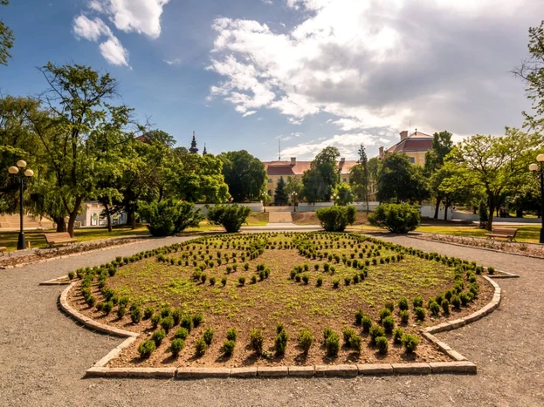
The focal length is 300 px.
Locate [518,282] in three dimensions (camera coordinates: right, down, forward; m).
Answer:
(6.26, 2.02, 7.29)

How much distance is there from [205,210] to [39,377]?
42506mm

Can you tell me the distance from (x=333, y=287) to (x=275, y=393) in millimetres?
4137

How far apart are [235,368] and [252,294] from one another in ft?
9.96

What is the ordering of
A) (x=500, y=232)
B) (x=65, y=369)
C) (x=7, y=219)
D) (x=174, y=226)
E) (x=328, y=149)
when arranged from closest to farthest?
(x=65, y=369) → (x=500, y=232) → (x=174, y=226) → (x=7, y=219) → (x=328, y=149)

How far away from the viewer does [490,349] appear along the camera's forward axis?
4.01 meters

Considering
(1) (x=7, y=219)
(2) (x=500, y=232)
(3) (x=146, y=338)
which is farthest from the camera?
(1) (x=7, y=219)

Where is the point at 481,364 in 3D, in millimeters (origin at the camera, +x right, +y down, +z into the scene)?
(2652, 2043, 3647)

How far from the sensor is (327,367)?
11.8 feet

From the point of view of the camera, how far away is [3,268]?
33.9ft

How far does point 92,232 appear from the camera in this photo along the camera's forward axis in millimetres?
26469

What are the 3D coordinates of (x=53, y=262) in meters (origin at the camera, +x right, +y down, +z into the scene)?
(-8.05, 2.20, 11.36)

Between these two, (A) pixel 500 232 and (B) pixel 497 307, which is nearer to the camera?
(B) pixel 497 307

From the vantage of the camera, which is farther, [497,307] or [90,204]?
[90,204]

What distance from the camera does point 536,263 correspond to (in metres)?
9.51

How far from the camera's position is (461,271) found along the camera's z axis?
26.6ft

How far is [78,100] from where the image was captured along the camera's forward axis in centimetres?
2078

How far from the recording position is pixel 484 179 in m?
25.0

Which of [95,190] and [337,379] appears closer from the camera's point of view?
[337,379]

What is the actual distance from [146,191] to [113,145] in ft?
28.4

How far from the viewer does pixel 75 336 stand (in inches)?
191

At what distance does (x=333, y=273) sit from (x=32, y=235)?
25.0 meters

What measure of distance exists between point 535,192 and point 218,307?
36.0 metres
